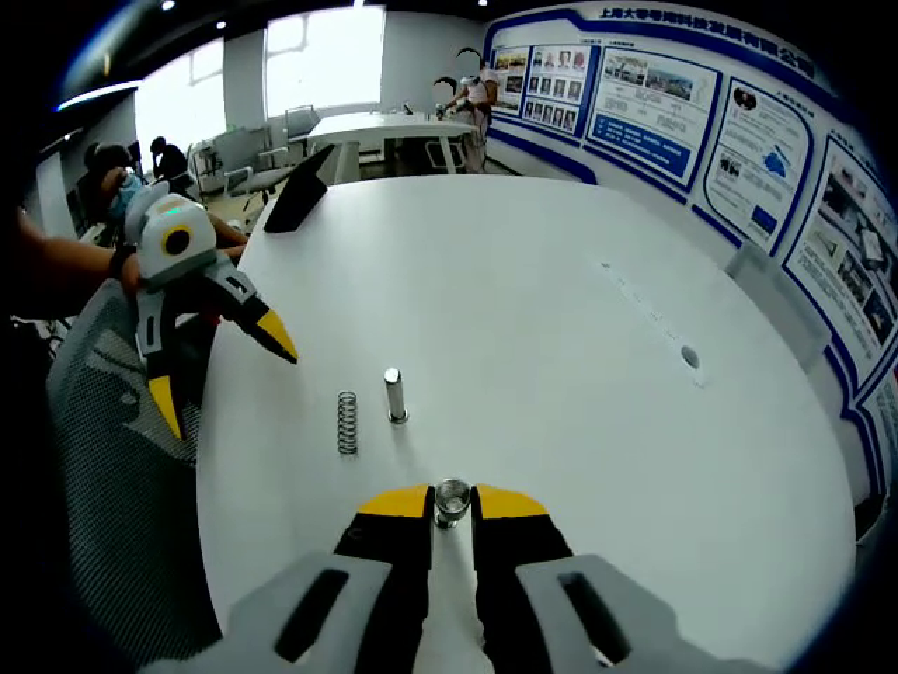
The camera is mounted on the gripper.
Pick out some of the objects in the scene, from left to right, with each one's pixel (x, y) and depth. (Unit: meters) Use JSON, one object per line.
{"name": "gray mesh chair", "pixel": [239, 152], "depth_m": 1.597}
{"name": "gray mesh chair", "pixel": [299, 121], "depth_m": 2.654}
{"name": "metal coil spring", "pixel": [347, 409], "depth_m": 0.231}
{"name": "white desk", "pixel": [348, 131], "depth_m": 1.458}
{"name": "white desk", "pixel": [559, 344], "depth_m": 0.312}
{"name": "white plastic strip", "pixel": [681, 348], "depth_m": 0.333}

